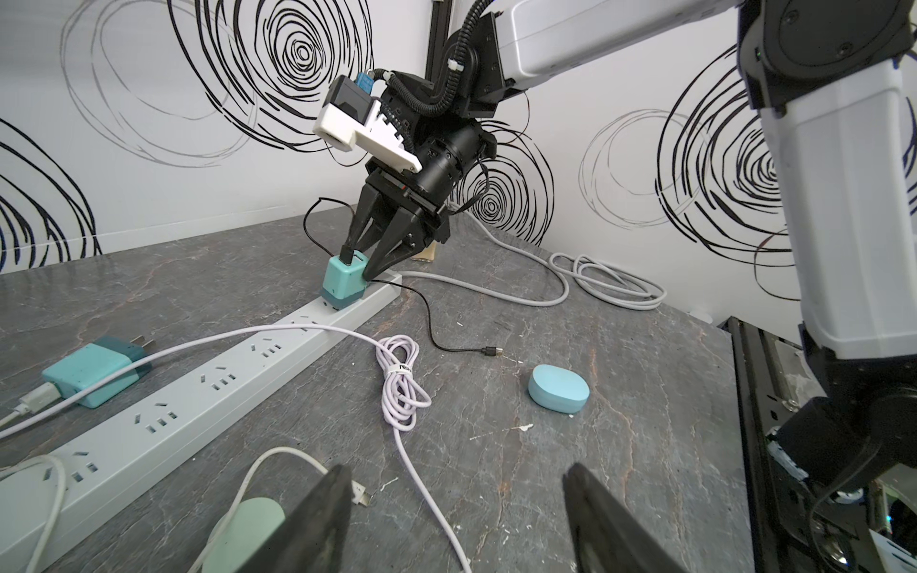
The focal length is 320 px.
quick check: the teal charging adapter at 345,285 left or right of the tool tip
Left.
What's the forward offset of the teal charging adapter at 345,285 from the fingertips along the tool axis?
0.224 m.
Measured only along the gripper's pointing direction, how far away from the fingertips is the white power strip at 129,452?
0.074 m.
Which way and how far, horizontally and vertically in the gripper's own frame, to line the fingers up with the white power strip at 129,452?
Left 0.206 m, down 0.088 m.
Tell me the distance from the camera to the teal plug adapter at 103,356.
0.257 m.
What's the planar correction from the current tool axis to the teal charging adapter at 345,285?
Left 0.109 m, down 0.052 m.
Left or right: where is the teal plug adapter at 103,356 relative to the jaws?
Left.
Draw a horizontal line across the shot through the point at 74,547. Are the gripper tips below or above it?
Above.
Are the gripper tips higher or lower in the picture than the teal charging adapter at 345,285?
Lower.
